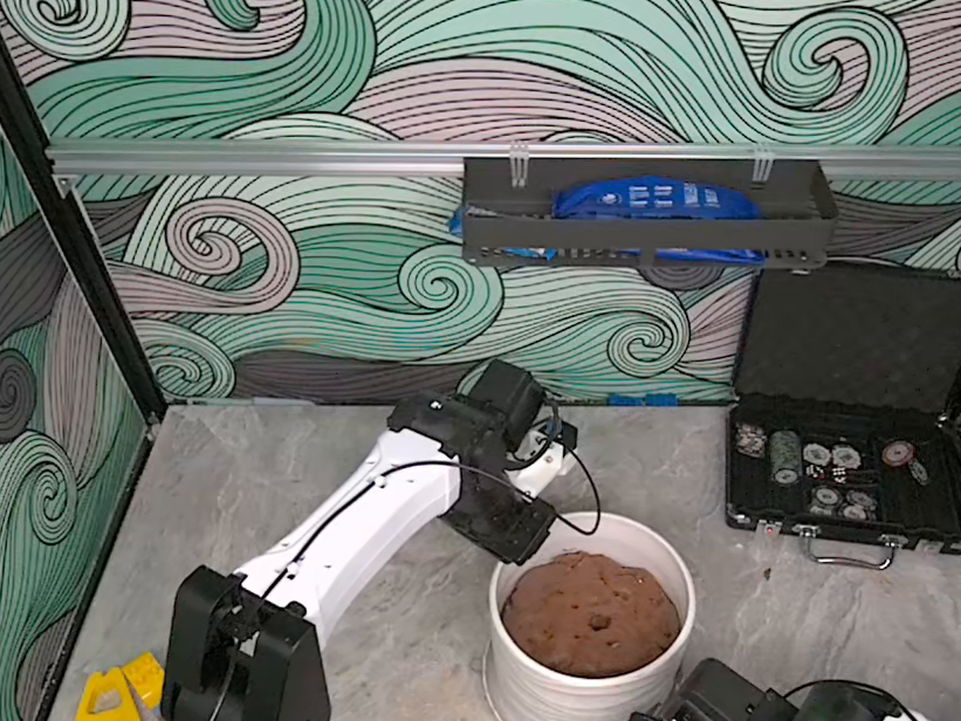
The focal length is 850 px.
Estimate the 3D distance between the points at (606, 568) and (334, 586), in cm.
43.3
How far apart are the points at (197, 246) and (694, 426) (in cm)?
70.6
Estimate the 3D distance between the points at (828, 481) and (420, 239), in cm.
61.6
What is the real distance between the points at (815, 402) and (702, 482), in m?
0.204
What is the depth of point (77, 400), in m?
1.078
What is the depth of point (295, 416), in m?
1.233
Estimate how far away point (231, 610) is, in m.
0.547
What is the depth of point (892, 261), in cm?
109.4
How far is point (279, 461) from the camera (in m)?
1.169
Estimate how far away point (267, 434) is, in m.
1.198
